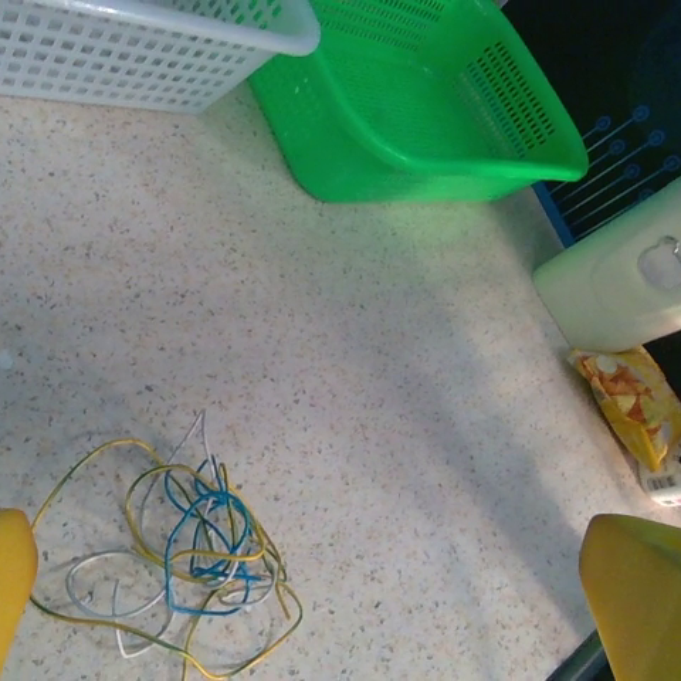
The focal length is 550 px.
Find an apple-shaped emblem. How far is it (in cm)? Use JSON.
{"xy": [664, 264], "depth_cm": 49.9}
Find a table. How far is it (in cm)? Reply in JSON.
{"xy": [57, 284], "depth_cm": 30.0}
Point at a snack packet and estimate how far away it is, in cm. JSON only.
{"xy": [622, 405], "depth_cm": 52.7}
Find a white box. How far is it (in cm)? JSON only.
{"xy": [603, 305], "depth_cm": 54.7}
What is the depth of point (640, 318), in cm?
52.8
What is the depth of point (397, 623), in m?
0.326
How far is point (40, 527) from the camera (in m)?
0.247
